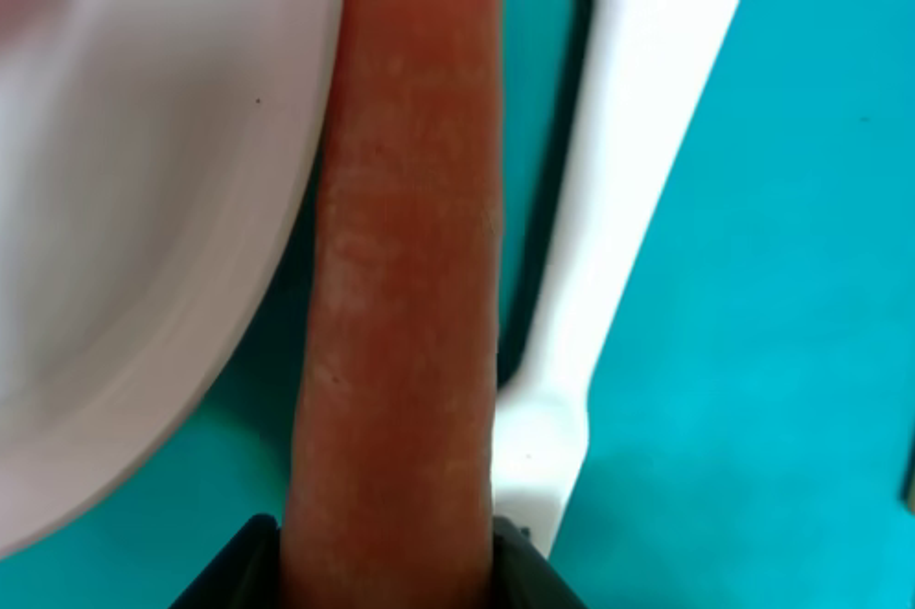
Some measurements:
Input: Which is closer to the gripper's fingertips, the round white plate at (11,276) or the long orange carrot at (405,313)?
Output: long orange carrot
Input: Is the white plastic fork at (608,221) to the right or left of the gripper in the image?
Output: right
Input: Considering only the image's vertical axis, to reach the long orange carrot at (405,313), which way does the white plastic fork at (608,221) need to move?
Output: down
